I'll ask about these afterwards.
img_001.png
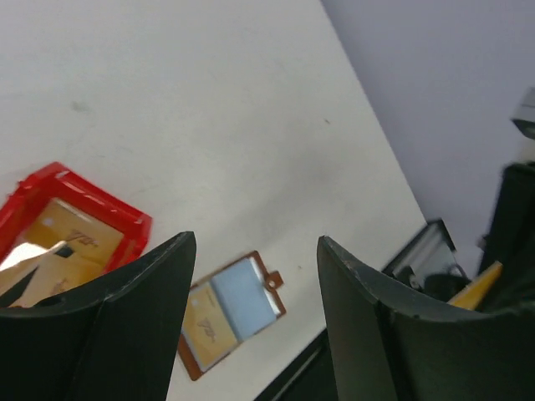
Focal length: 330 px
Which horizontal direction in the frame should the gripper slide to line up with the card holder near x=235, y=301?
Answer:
Left
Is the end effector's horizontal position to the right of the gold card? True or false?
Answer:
True
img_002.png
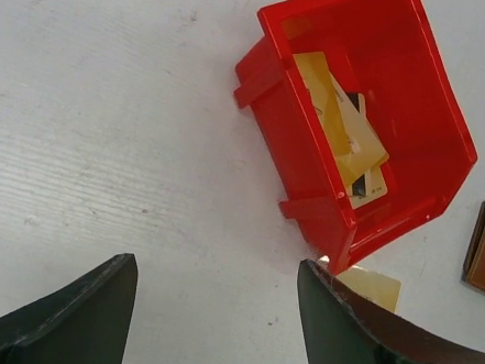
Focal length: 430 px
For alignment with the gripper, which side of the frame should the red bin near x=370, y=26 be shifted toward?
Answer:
Left
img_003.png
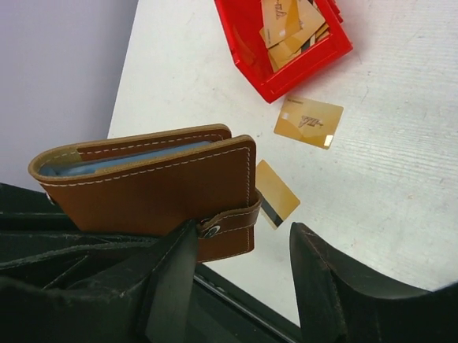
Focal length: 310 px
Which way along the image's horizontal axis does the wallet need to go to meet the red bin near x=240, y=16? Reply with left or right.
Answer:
Right
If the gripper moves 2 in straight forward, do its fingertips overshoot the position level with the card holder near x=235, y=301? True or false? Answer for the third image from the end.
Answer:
False
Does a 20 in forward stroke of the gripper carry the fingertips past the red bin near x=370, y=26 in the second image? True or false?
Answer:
True
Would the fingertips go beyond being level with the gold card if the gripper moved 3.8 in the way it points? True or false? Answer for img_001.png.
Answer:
True
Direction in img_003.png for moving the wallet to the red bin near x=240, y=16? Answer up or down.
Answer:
Up
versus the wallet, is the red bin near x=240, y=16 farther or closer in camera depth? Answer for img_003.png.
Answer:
Farther
